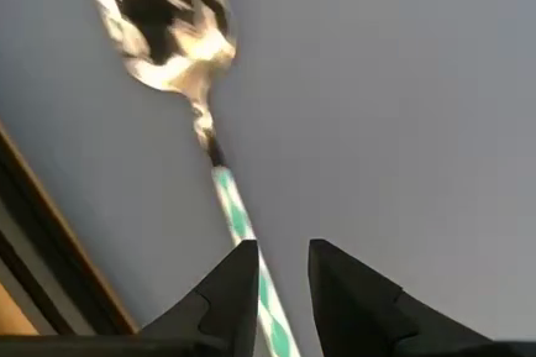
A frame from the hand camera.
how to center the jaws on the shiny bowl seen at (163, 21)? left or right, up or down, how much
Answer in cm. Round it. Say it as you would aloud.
left: three centimetres, then up: six centimetres
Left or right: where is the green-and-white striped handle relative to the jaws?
left
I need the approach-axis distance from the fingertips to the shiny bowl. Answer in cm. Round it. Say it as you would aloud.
three centimetres
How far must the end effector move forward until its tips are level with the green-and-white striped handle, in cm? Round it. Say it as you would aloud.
four centimetres
